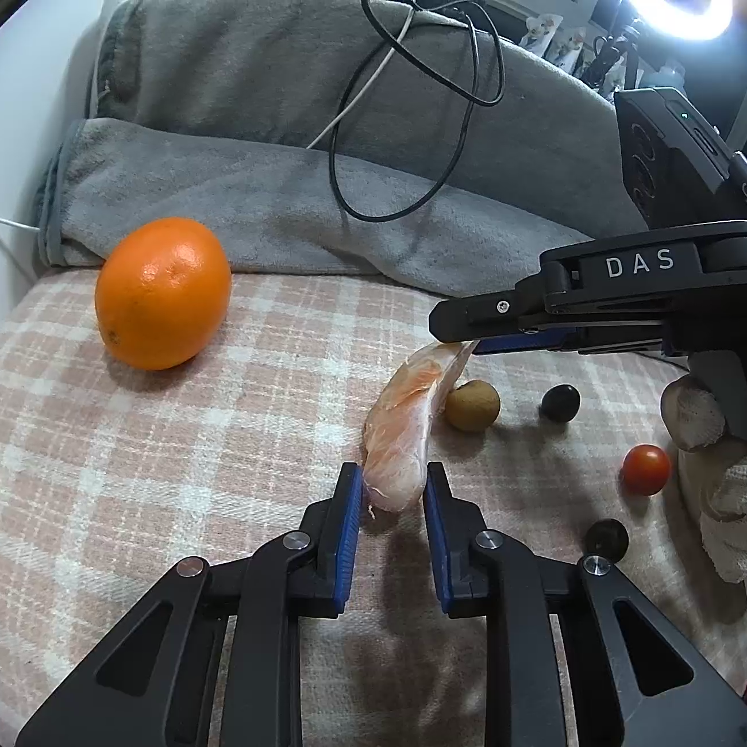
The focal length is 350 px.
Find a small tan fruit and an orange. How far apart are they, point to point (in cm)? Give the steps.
Small tan fruit: at (471, 408), depth ≈ 15.8 cm
Orange: at (164, 281), depth ≈ 10.8 cm
Difference in the image plane ≈ 13.1 cm
Depth difference = 15.8 - 10.8 = 5.0 cm
Straight-line distance = √(difference in the image plane² + depth difference²) = √(13.1² + 5.0²) = 14.0 cm
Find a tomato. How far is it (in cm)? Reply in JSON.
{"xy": [646, 465], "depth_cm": 16.5}
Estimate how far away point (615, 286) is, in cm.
7.7
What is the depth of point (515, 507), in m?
0.149
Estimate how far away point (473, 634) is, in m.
0.104
